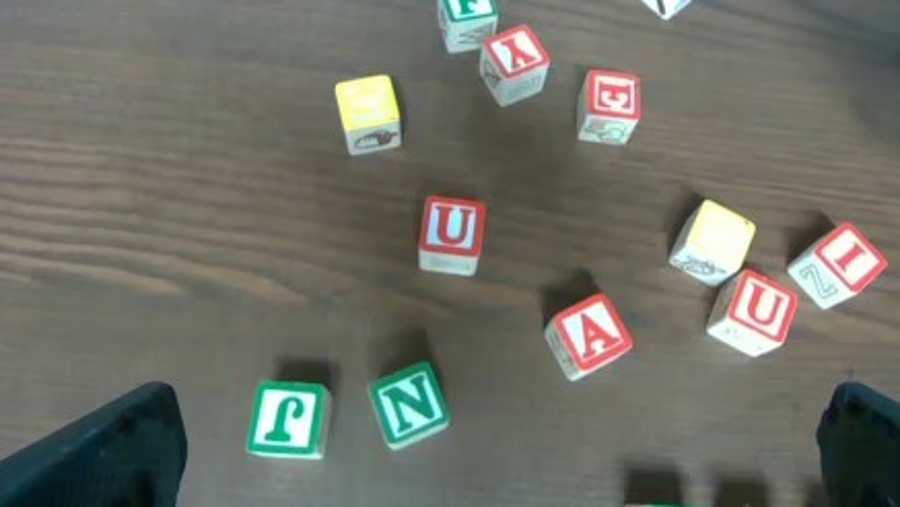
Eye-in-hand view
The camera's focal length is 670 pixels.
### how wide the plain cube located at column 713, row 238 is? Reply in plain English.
That'd be about 3.4 cm.

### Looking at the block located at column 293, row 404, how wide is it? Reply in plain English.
3.3 cm, roughly.

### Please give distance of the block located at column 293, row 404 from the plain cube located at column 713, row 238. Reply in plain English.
They're about 21.9 cm apart.

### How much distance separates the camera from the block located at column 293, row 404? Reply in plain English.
About 29.3 cm from the camera.

